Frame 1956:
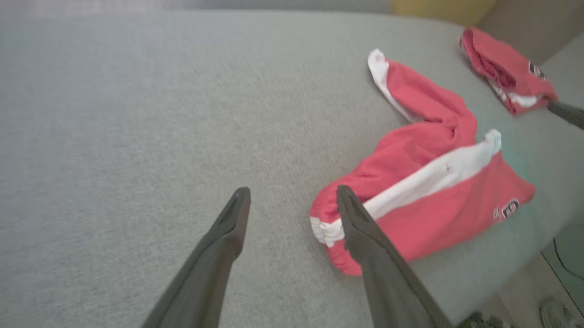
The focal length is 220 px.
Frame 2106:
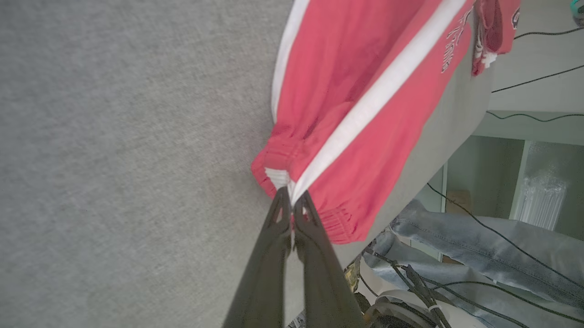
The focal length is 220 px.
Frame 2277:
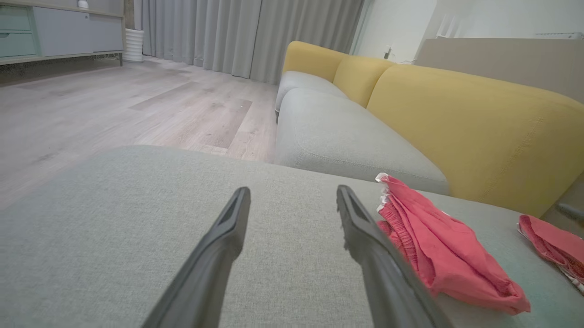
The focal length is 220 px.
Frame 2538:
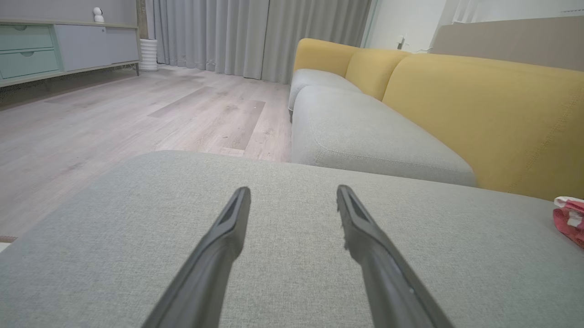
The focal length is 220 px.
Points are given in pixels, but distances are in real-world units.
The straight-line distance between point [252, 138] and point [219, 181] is 1.141 m.
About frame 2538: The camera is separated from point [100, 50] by 1.860 m.
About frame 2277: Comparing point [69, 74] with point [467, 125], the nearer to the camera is point [467, 125].
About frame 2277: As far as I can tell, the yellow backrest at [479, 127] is 0.717 m from the camera.
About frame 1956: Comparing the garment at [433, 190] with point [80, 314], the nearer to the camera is point [80, 314].
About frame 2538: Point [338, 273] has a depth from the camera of 0.232 m.
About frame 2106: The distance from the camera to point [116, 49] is 0.094 m.
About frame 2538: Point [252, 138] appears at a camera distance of 1.459 m.
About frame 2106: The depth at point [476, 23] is 0.319 m.
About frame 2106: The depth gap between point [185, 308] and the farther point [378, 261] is 0.649 m.
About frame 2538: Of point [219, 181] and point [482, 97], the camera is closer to point [219, 181].
